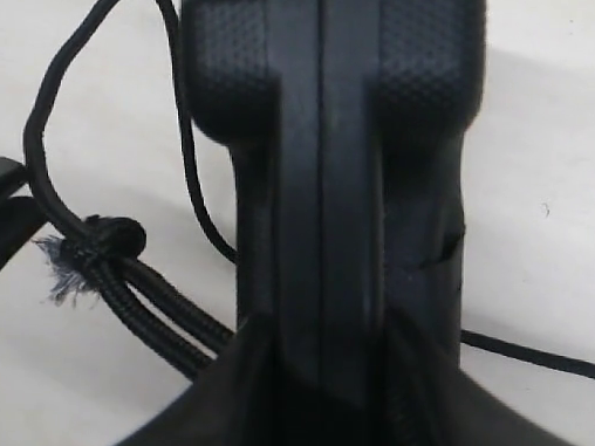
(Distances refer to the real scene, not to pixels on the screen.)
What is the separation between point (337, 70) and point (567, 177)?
0.233 m

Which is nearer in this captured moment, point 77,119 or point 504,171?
point 504,171

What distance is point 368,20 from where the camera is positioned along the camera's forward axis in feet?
0.335

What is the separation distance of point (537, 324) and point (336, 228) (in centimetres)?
23.4

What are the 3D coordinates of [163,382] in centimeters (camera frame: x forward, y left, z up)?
(35.1, 8.1, -9.6)

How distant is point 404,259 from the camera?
12.9 centimetres

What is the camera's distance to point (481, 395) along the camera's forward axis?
3.23 inches

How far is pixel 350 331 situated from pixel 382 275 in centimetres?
1.2

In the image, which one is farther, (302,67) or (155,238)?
(155,238)

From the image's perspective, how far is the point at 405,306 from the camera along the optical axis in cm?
13.0

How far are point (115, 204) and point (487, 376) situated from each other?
0.239 m

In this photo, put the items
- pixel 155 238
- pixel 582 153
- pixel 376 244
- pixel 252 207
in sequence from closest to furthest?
pixel 376 244 → pixel 252 207 → pixel 582 153 → pixel 155 238

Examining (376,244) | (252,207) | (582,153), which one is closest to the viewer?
(376,244)

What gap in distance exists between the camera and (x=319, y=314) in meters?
0.102

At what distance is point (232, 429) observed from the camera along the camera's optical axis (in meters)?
0.074

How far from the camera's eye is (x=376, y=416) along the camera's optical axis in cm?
10.4

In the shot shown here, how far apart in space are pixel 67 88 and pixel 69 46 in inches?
1.06

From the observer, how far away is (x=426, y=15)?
0.102 metres

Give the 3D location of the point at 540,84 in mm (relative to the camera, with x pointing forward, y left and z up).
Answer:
(299, -126, 72)

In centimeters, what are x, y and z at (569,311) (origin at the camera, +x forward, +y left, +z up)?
(29.4, -13.8, -4.5)

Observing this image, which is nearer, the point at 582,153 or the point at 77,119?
the point at 582,153

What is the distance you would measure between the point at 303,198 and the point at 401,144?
0.023m

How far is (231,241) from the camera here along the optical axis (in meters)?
0.341
